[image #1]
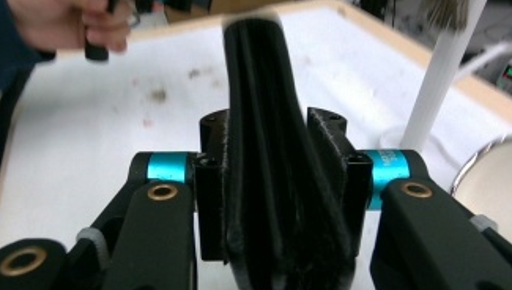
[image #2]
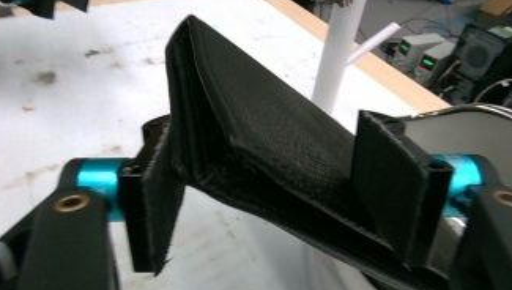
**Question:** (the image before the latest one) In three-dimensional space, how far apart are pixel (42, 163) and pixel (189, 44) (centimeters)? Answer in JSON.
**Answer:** {"value_cm": 28.5}

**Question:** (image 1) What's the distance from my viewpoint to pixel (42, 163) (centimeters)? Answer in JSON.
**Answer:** {"value_cm": 33.7}

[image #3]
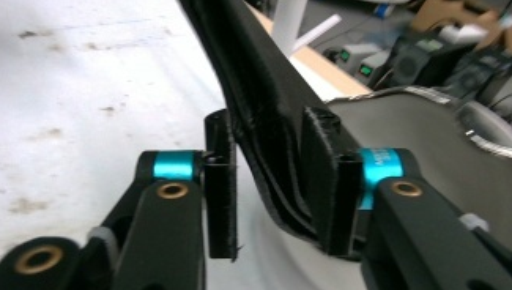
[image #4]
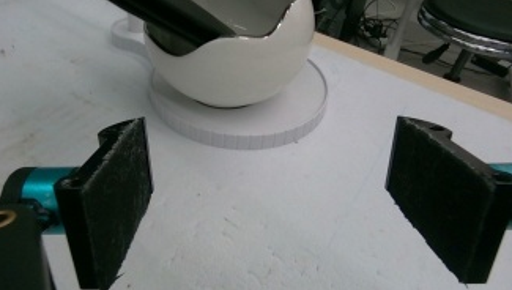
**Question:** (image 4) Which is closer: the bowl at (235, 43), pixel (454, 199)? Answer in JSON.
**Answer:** {"value": "pixel (454, 199)"}

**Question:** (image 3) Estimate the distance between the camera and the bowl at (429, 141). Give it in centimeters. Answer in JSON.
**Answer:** {"value_cm": 21.3}

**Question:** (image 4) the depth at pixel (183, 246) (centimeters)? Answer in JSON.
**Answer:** {"value_cm": 20.4}

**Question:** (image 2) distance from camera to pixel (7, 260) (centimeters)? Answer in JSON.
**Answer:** {"value_cm": 6.7}

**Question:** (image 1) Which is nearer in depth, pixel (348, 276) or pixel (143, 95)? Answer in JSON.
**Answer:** {"value": "pixel (348, 276)"}

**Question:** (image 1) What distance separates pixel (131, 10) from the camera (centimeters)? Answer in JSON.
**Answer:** {"value_cm": 33.9}

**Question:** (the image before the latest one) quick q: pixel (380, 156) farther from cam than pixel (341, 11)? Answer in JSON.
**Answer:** {"value": false}

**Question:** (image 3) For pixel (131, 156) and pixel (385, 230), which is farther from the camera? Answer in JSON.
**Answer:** {"value": "pixel (131, 156)"}

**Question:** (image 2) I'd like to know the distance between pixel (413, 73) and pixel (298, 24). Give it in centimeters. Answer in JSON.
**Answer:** {"value_cm": 130.8}

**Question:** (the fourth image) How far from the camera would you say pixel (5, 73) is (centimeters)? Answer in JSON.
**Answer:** {"value_cm": 31.5}

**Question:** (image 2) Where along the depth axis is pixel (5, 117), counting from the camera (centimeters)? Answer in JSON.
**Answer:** {"value_cm": 31.2}

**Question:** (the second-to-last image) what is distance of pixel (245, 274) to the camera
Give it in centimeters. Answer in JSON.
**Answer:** {"value_cm": 21.0}

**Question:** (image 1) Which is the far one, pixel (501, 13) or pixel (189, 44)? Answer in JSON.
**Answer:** {"value": "pixel (501, 13)"}

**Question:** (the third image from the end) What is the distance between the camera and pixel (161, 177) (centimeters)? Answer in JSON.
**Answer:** {"value_cm": 8.4}

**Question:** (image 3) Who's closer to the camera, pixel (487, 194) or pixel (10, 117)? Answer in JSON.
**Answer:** {"value": "pixel (487, 194)"}

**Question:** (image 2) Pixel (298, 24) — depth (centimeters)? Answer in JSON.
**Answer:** {"value_cm": 52.7}

